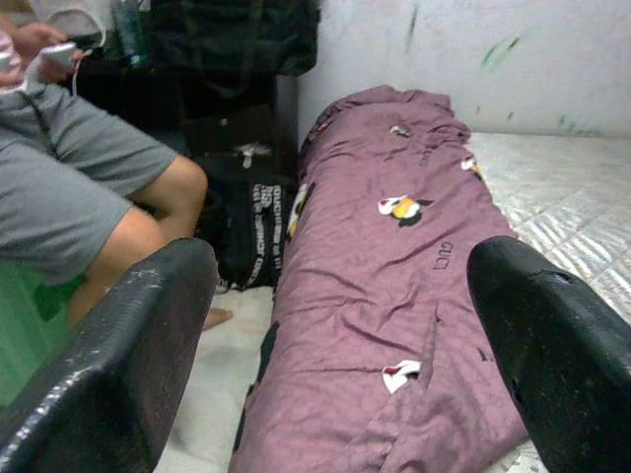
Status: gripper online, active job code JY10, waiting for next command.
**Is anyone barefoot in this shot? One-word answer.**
Yes

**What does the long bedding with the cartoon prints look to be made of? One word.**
Fabric

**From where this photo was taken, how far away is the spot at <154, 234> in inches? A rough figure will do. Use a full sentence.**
The distance between the lens and the spot at <154, 234> is 25in.

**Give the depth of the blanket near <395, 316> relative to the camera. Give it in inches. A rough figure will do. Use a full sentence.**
In camera coordinates, the blanket near <395, 316> has a depth of 23in.

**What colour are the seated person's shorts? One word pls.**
Grey

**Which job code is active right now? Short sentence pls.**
The active job code is JY10.

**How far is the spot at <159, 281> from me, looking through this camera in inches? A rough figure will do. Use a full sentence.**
Relative to the camera, the spot at <159, 281> sits at a depth of 3in.

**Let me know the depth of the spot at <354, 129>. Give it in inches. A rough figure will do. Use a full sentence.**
The depth of the spot at <354, 129> is 48in.

